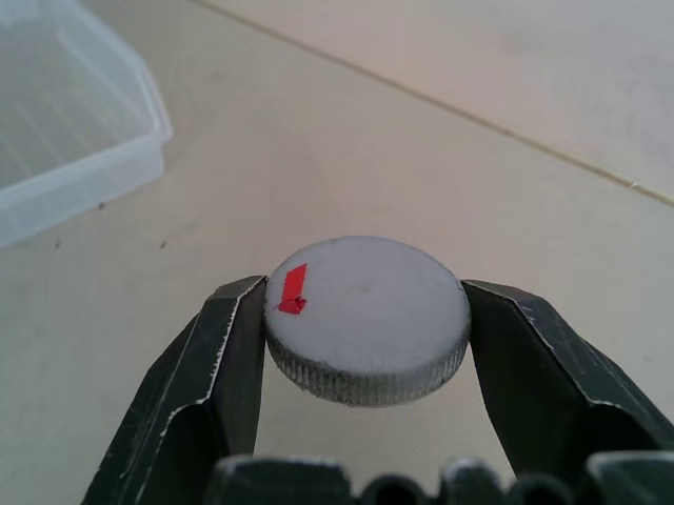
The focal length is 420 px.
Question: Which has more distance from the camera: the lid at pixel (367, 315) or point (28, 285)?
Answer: point (28, 285)

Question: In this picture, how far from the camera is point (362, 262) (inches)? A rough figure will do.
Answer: around 4 inches

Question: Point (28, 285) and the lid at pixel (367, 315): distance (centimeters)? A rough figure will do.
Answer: around 13 centimeters

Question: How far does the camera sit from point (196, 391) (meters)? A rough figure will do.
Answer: around 0.06 meters

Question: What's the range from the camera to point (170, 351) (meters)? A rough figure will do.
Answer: around 0.07 meters

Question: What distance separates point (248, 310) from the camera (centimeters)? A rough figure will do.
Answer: around 8 centimeters

